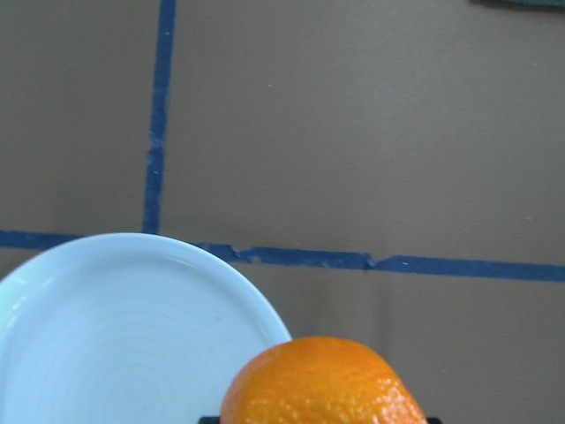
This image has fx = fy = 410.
> Compared with point (264,307), is point (439,147) farther from the camera?
Yes.
> Need depth of point (301,132) from the camera.
0.245 m.
> How far do you reckon point (342,205) is from point (210,287)?
0.089 m.
> Give the depth of point (342,205) relative to the camera.
0.240 m.
> What is the distance between the camera and point (47,295)?
0.221 m.
> Less than 0.5 m between the lens and point (210,287)?
Yes.
> camera to point (335,70) distance pls
0.250 m.
